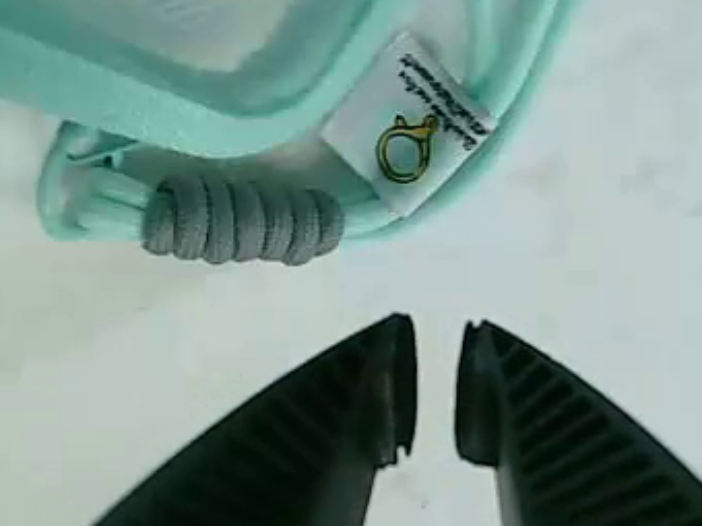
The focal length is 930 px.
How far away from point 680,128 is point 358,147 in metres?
0.095

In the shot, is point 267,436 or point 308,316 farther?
point 308,316

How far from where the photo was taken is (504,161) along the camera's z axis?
234 millimetres

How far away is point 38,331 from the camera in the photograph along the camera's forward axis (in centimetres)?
21.6

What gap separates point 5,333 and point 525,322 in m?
0.136

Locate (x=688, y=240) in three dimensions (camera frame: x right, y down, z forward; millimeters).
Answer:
(103, -7, 276)

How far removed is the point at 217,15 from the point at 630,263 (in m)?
0.146

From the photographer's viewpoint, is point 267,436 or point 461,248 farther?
point 461,248

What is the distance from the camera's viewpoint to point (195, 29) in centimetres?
19.2

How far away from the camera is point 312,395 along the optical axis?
0.118 metres

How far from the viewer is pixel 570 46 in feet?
0.717

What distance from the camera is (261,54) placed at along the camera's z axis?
198 mm

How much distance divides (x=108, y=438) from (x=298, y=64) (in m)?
0.107

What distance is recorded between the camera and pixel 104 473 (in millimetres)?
248

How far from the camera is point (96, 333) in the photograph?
0.732 feet

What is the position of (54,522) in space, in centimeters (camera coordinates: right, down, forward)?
(-7.3, 6.4, 24.7)

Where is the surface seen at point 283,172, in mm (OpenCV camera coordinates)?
(-15, -21, 216)

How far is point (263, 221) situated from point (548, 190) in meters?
0.082

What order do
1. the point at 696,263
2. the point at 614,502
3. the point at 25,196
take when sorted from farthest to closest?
the point at 696,263 > the point at 25,196 > the point at 614,502

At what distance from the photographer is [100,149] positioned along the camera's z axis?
0.630 ft

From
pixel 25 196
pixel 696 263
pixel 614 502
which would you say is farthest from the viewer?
pixel 696 263

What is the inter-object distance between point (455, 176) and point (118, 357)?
92 mm

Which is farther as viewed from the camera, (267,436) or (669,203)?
(669,203)
